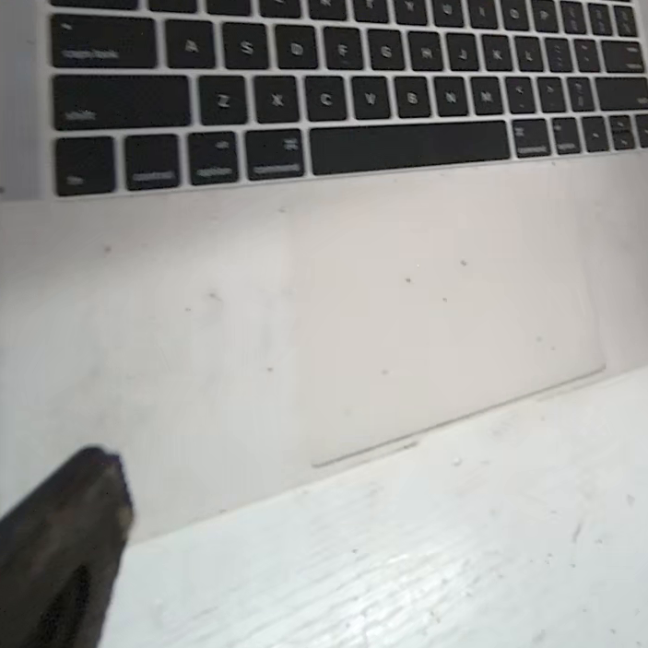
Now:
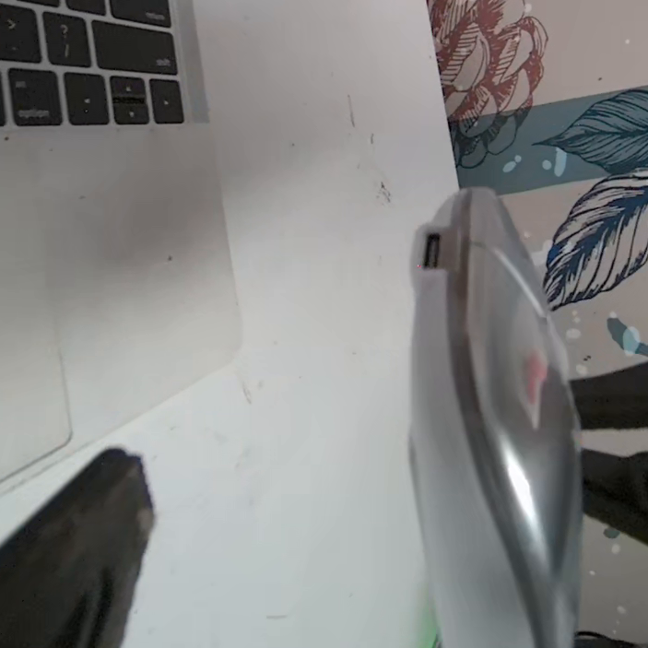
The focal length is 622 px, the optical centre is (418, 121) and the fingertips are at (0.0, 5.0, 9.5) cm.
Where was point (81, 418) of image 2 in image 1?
[609, 354]
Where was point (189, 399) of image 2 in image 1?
out of view
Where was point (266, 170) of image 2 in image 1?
out of view
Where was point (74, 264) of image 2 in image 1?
[596, 248]
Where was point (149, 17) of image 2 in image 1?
[630, 68]
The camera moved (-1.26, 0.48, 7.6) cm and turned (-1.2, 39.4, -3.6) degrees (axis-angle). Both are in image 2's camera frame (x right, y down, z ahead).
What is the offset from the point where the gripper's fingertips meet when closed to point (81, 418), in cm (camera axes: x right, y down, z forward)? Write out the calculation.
Same point in image 1: (609, 354)
Lens distortion: small
Without the rotation = (609, 354) rotated by (1.2, -39.4, 3.6) degrees = (147, 346)
Disparity in y = 346 - 418 = -72 px
Pixels from centre = 346 - 121 = 225 px
Depth = (focal length × move down - pixels from centre × move ahead) / disparity = (622 × 0.48 - 225 × 7.6) / (-72) = (298.56 - 1710) / (-72) = -1411.44 / (-72) = 19.6 cm
Right of the camera ≈ -10.6 cm
Down from the camera ≈ 8.8 cm
Offset = (right, down, depth) - fingertips = (-10.6, 8.8, 19.6) - (0.0, 5.0, 9.5) = (-10.6, 3.8, 10.1) cm
Between the fingers? no
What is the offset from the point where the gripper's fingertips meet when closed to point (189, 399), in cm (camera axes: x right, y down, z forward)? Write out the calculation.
Same point in image 1: out of view, so can't triangulate
Depth ≈ 24.4 cm
Right of the camera ≈ -9.0 cm
Down from the camera ≈ 10.2 cm
Offset = (right, down, depth) - fingertips = (-9.0, 10.2, 24.4) - (0.0, 5.0, 9.5) = (-9.0, 5.2, 14.9) cm
Between the fingers? no
